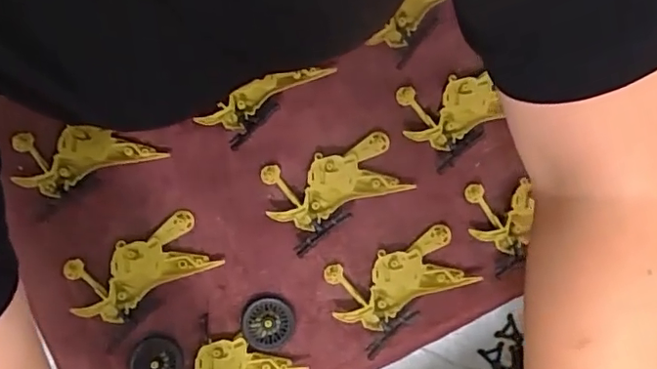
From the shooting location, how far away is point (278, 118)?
1.350 ft

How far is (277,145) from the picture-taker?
410mm

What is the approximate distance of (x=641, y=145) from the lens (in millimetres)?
220

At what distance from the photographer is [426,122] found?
0.413m

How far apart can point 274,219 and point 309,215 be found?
0.085 feet

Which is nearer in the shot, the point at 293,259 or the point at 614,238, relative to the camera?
the point at 614,238

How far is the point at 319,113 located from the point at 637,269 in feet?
0.822

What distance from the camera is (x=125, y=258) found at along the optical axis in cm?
39.3

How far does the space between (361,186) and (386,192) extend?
0.019 meters

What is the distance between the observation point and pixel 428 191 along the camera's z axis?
413mm

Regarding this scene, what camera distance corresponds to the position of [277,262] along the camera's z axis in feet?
1.330

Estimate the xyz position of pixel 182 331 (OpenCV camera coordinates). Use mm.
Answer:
(-106, 106, 394)

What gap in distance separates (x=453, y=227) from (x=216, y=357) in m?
0.198

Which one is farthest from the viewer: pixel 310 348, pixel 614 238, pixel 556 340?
pixel 310 348

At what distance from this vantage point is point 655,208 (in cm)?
22.0

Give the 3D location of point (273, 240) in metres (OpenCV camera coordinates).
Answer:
(-0.041, 0.042, 0.407)

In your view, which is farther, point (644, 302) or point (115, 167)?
point (115, 167)

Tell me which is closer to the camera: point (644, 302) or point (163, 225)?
point (644, 302)

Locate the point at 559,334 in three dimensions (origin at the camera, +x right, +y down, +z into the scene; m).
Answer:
(0.106, 0.069, 0.250)

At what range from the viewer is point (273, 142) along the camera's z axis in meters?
0.410

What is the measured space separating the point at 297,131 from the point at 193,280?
0.135 m

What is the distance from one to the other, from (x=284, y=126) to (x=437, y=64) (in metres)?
0.127

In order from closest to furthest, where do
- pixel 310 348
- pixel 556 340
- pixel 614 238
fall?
pixel 614 238, pixel 556 340, pixel 310 348
